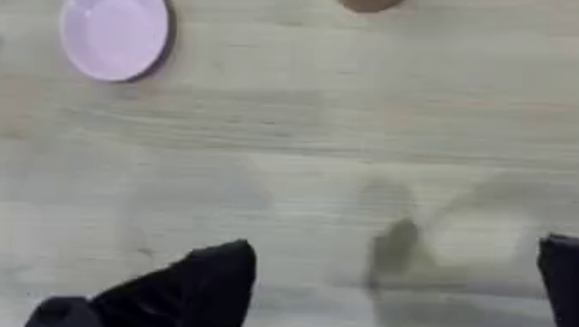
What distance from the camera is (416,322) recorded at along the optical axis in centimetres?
41.9

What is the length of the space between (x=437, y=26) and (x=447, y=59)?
0.079 feet

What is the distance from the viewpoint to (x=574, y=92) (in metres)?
0.407

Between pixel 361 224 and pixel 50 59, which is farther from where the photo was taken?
pixel 50 59

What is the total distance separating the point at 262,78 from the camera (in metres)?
0.459

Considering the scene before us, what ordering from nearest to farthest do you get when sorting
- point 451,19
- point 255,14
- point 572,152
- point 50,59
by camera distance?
point 572,152, point 451,19, point 255,14, point 50,59

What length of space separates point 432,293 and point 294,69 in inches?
7.24

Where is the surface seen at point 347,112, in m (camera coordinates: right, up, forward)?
(0.041, 0.035, 0.443)

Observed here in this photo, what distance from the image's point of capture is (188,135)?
0.469m

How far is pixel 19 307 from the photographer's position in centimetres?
48.8

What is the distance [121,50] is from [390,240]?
233mm

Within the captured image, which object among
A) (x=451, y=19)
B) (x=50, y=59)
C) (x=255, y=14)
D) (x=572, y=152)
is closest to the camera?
(x=572, y=152)

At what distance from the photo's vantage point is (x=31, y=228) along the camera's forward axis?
491 mm

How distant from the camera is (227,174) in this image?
0.459 metres

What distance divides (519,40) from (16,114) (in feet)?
1.200

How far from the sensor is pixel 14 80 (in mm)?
503

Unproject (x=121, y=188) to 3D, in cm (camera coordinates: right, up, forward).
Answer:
(-11.9, -1.9, 47.7)

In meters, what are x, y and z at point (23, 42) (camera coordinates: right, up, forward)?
(-0.191, 0.087, 0.503)

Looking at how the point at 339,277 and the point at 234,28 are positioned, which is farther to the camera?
the point at 234,28

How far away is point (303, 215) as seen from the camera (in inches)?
17.49

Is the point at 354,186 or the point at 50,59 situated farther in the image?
the point at 50,59

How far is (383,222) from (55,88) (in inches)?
10.17

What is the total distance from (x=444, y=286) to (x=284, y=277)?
0.367 ft
